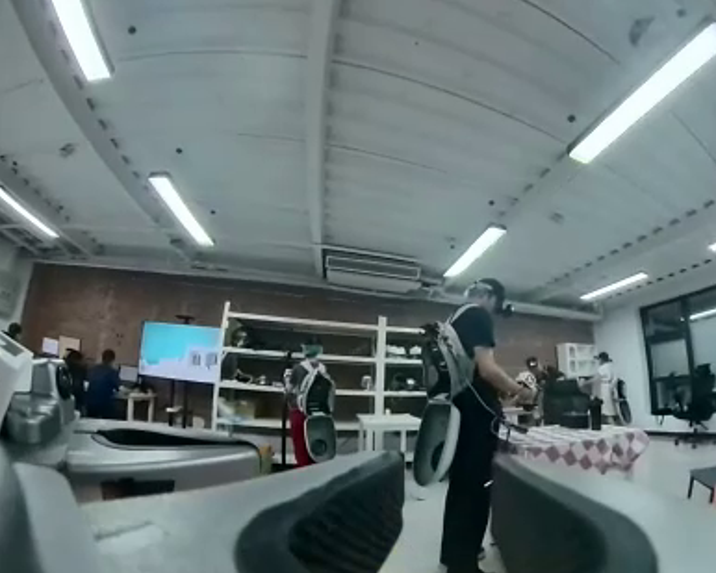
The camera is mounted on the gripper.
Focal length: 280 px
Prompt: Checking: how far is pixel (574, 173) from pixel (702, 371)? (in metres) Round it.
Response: 3.90 metres

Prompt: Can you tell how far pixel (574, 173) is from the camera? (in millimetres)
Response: Maybe 1706 millimetres.

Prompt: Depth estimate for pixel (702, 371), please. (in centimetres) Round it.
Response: 192 centimetres.

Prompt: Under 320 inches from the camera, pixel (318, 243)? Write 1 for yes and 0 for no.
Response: 1

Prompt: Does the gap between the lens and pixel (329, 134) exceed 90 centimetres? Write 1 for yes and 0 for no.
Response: 1

